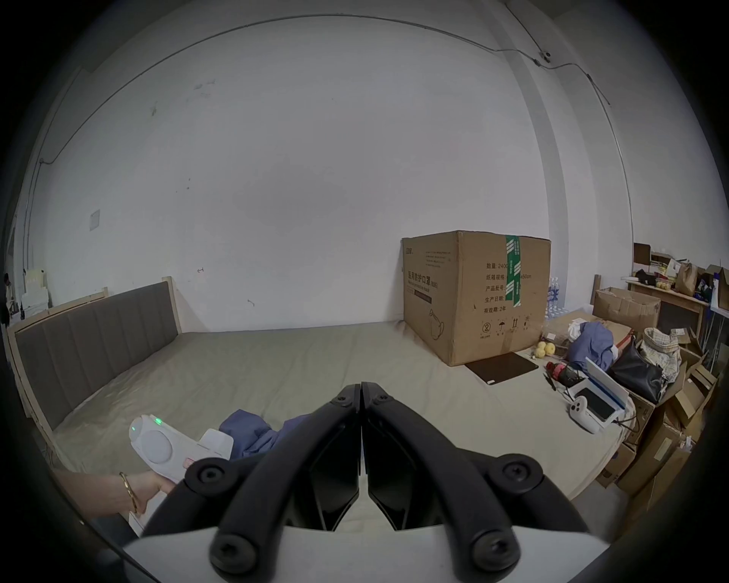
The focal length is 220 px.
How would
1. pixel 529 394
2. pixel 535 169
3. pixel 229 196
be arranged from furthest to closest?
pixel 535 169 → pixel 229 196 → pixel 529 394

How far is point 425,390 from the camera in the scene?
2.029 feet

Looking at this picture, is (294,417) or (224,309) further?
(224,309)

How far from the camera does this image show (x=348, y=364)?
2.628 feet

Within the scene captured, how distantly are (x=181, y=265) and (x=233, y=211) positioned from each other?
508mm

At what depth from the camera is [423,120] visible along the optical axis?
1.086 metres

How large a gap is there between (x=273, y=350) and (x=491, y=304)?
37.23 inches

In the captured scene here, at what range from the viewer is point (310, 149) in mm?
1058

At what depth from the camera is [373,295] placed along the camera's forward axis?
128.3 centimetres

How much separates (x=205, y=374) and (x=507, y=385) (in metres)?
1.104

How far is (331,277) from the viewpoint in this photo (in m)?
1.227

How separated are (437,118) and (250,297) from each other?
168.0cm

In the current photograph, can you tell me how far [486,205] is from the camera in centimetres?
126.7

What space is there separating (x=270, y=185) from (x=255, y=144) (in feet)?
1.027

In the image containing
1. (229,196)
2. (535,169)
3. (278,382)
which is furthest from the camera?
(535,169)

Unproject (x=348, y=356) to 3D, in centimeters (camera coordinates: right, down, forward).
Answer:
(-6.8, 26.7, 86.9)

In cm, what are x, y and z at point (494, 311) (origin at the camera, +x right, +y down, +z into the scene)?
(49.2, 7.3, 72.7)

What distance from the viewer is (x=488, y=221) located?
4.243 feet

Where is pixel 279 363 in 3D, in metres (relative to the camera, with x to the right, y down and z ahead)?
(-0.347, 0.289, 0.807)

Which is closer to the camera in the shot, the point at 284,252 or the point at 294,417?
the point at 294,417

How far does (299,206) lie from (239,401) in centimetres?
100.6

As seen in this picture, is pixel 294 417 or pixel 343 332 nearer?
pixel 294 417

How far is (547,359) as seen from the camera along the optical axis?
0.665m
